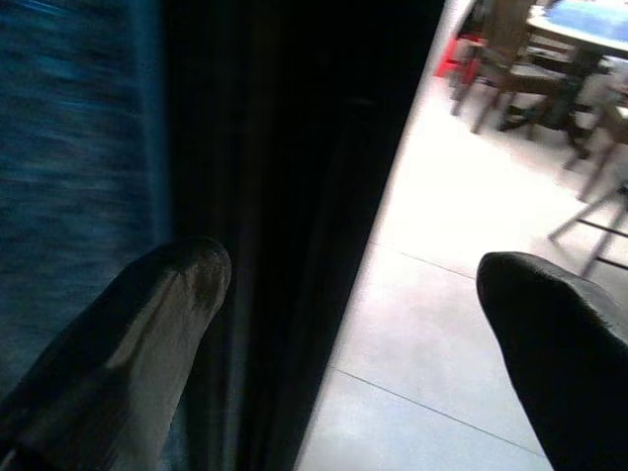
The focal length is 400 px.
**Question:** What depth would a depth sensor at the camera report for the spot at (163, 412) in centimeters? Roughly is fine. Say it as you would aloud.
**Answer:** Seven centimetres.

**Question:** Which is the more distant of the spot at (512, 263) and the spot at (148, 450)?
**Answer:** The spot at (512, 263).

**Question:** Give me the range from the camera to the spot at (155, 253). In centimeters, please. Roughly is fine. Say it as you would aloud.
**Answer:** Eight centimetres.

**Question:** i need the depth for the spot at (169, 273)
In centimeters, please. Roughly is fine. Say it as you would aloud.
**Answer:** Seven centimetres.

